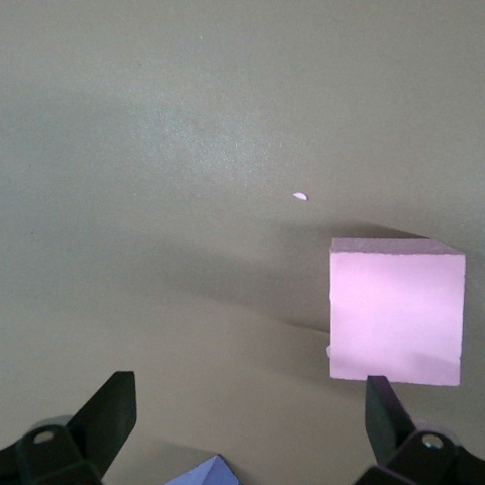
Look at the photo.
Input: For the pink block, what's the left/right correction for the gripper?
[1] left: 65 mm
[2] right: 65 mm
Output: [2] right: 65 mm
